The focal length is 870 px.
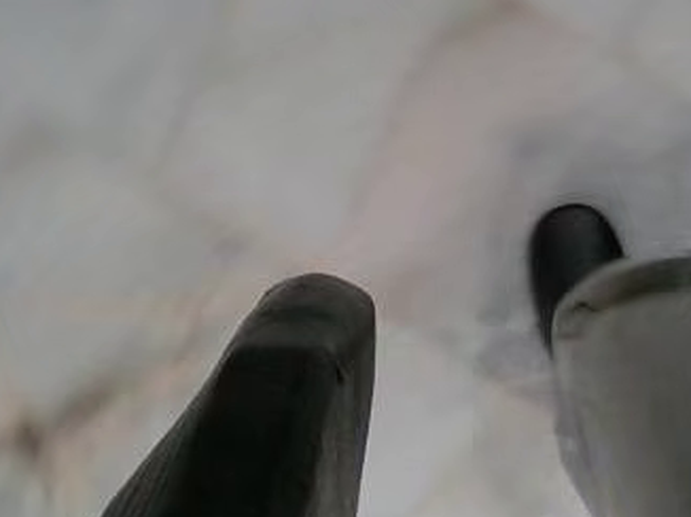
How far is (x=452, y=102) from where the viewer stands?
61.6 cm

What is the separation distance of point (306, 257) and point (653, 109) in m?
0.272

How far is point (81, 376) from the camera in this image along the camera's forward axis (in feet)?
2.236

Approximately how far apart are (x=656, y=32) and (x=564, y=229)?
0.155 m

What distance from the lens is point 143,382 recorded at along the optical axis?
2.202 ft

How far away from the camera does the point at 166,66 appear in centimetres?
67.8

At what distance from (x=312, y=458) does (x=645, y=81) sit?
0.583 meters

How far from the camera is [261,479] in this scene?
0.063m

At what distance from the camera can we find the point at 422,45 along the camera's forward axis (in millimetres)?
619

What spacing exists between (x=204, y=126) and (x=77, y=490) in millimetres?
290

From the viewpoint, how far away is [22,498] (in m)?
0.694

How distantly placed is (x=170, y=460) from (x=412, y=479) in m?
0.589

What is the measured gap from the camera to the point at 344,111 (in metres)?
0.632

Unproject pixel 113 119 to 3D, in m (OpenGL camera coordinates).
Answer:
(-0.173, 0.105, -0.692)

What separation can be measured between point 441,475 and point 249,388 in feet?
1.910

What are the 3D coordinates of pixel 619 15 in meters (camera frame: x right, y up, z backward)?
(0.194, 0.172, -0.591)

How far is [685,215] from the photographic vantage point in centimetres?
58.8

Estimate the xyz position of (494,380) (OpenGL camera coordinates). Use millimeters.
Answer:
(109, -89, -619)
